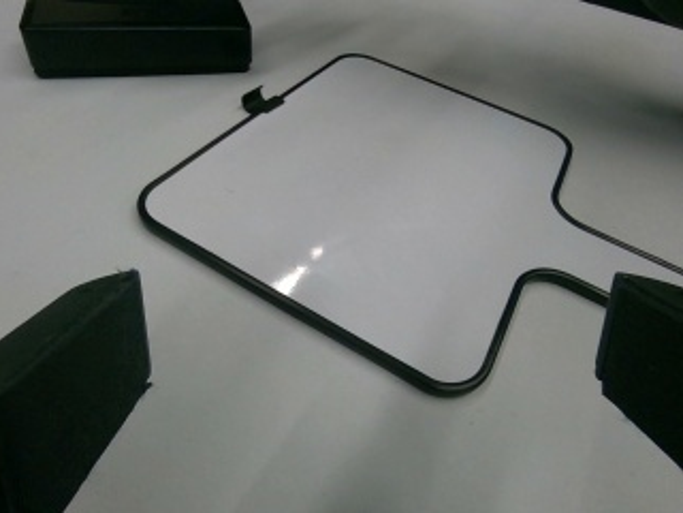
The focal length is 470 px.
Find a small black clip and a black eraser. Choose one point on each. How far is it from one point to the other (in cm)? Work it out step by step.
Small black clip: at (257, 105), depth ≈ 26.3 cm
Black eraser: at (90, 37), depth ≈ 25.4 cm
Gap across the image ≈ 9.8 cm
Depth gap = 26.3 - 25.4 = 0.9 cm
Distance = sqrt(gap across the image^2 + depth gap^2) = sqrt(9.8^2 + 0.9^2) = 9.8 cm
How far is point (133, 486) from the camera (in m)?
0.132
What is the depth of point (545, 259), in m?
0.208
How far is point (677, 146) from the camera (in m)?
0.296
